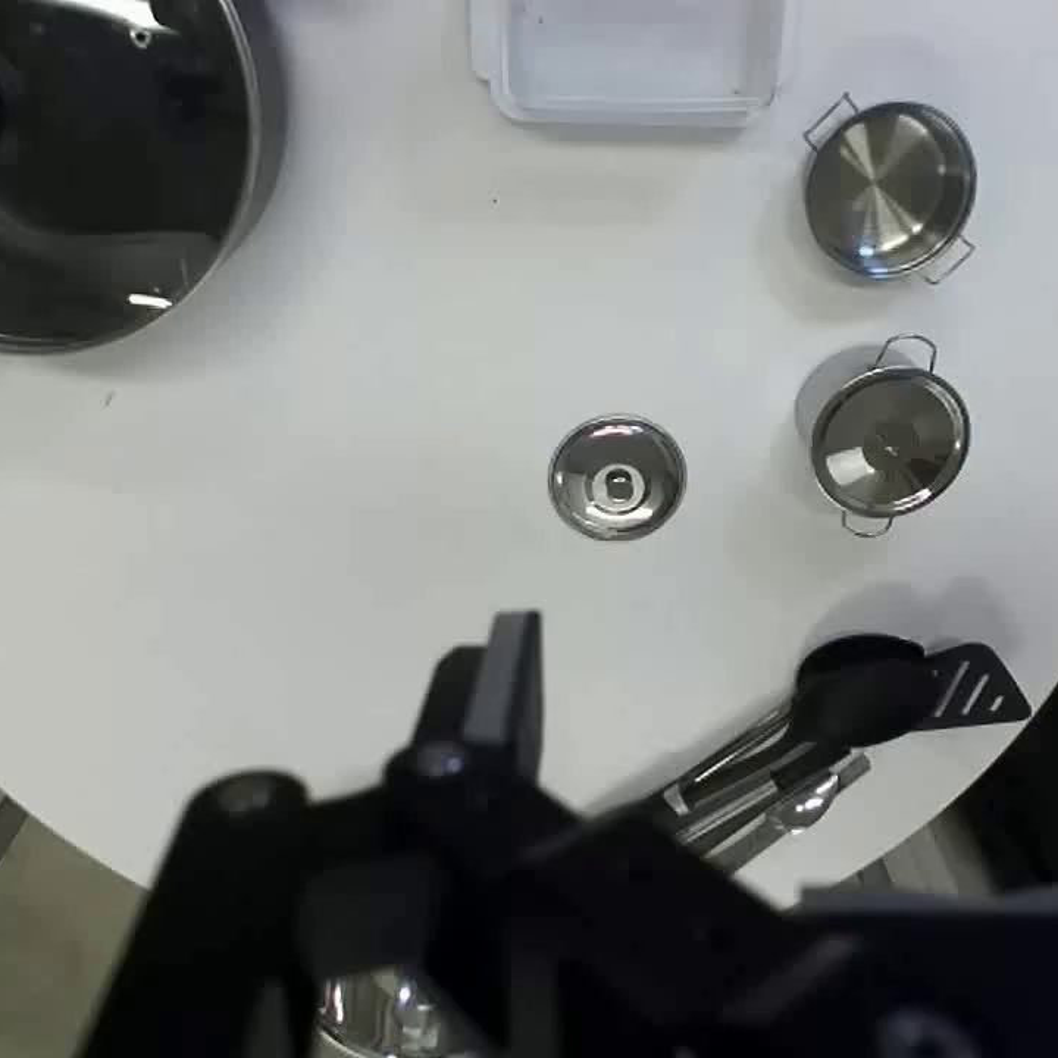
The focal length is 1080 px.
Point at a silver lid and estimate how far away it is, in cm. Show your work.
Position in the image: (619, 472)
Edges: (550, 478), (685, 478)
Size in the image = 685 - 550 = 135 px
Real size ≈ 9.1 cm
Depth = focal length * real size / size in the image = 1080 * 9.1 / 135 = 72.8 cm
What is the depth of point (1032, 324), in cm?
70.3
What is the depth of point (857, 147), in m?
0.626
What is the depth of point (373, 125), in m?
0.633
